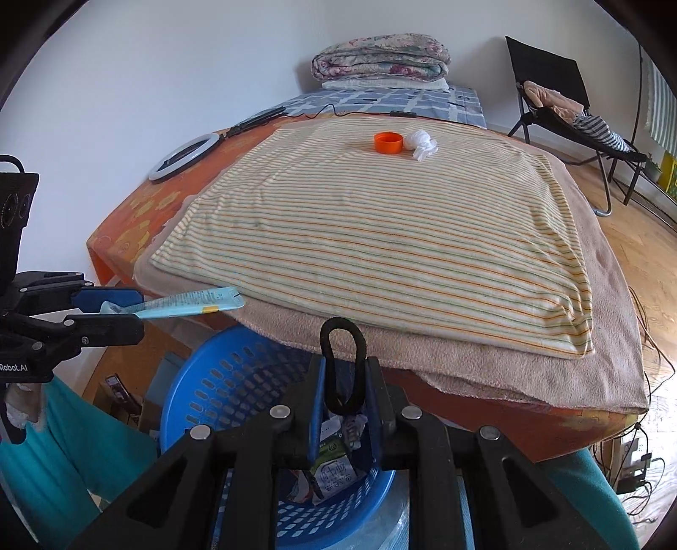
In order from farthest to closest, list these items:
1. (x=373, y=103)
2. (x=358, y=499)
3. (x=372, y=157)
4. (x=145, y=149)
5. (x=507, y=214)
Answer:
(x=373, y=103) > (x=145, y=149) > (x=372, y=157) > (x=507, y=214) > (x=358, y=499)

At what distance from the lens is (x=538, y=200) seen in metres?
0.261

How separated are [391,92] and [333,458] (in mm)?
1321

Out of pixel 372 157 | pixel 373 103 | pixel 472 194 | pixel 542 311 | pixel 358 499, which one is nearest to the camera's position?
pixel 542 311

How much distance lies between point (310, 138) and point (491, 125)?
1618 mm

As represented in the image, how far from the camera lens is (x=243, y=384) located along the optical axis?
336 millimetres

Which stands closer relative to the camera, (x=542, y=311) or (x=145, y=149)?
(x=542, y=311)

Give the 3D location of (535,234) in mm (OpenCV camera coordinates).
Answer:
(220, -67, 228)

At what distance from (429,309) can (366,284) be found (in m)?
0.056

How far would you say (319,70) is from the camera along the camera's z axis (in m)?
1.019

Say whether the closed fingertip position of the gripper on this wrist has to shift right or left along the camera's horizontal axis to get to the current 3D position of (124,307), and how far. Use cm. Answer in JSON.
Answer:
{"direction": "left", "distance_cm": 15.2}

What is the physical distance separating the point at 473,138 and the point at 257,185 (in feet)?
1.340

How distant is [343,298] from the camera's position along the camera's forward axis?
8.29 inches

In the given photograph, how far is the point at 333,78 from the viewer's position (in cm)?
104.9

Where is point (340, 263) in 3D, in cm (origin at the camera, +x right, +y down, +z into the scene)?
(0.0, -2.7, 23.3)

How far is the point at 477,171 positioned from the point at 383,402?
0.361 metres

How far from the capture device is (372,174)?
321mm

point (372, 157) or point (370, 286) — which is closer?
point (370, 286)

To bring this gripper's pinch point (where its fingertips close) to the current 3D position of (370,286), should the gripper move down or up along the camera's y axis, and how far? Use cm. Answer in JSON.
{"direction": "up", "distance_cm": 4.3}

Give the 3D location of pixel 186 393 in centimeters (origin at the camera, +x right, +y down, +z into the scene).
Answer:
(-18.0, 11.6, 25.1)

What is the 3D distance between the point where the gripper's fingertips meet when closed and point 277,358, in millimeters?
223

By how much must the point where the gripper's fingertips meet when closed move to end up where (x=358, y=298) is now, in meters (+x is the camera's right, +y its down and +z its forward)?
(0.013, -0.033, 0.079)

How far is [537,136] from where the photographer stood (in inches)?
44.98

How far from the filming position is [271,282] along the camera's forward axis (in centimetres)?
23.3

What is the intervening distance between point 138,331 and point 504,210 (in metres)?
0.367

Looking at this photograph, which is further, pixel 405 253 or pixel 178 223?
pixel 178 223

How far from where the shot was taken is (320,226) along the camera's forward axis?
0.266 m
